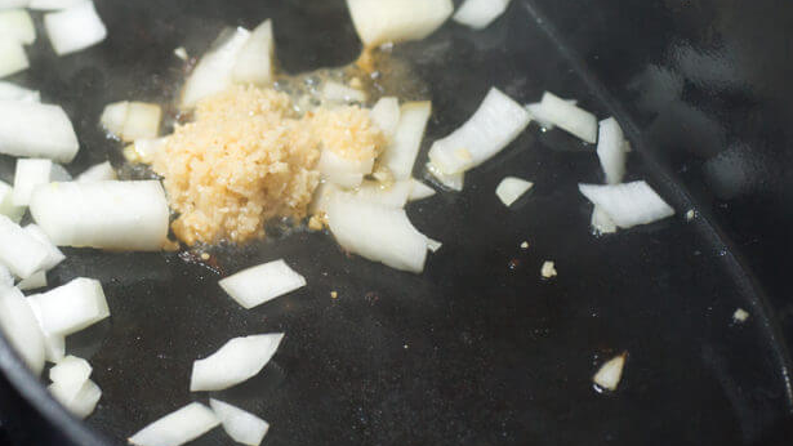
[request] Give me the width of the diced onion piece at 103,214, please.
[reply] 0.012 m
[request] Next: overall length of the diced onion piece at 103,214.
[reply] 0.026 m
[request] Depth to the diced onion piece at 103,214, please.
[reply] 0.333 m
